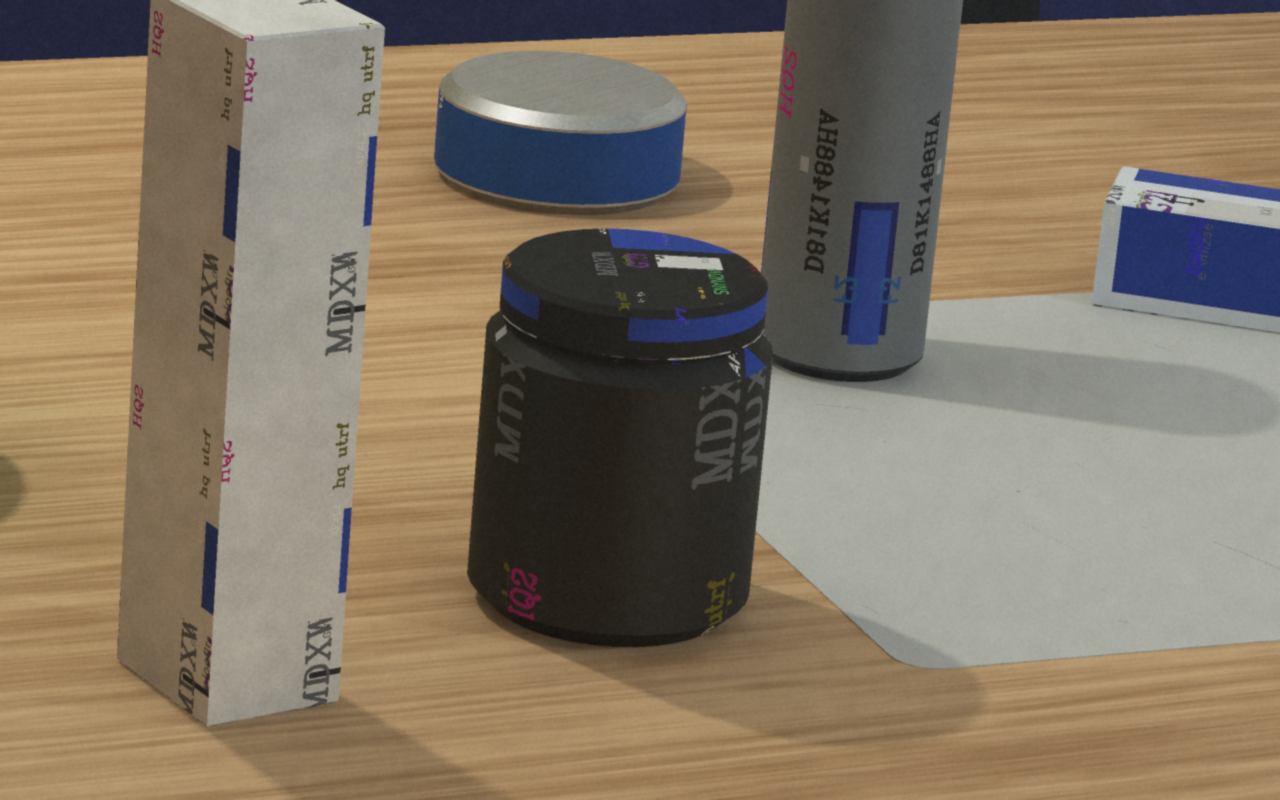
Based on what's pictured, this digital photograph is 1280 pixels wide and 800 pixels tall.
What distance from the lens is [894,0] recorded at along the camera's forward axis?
1439 millimetres

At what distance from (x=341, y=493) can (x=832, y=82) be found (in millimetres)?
307

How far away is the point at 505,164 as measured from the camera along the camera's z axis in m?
1.615

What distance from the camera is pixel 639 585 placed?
49.61 inches

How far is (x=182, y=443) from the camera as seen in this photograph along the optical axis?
119.1 cm

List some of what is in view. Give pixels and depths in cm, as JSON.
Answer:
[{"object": "box", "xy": [248, 351], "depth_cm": 117.0}, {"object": "jar", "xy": [621, 437], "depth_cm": 124.5}]

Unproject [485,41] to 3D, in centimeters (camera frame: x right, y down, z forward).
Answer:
(-14.2, -33.0, 442.7)

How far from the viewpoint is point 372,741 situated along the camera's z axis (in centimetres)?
120.1

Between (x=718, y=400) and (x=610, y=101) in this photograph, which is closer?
(x=718, y=400)

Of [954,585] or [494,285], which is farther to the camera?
[494,285]

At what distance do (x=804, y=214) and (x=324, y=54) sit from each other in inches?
13.36

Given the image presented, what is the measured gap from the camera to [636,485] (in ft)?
4.101

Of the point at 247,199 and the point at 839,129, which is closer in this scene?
the point at 247,199

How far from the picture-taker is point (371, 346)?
4.854 feet

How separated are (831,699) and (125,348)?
307mm

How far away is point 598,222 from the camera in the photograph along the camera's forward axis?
161.6 centimetres

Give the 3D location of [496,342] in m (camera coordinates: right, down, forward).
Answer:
(-0.038, -0.015, 1.263)

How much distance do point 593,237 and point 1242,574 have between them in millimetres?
216
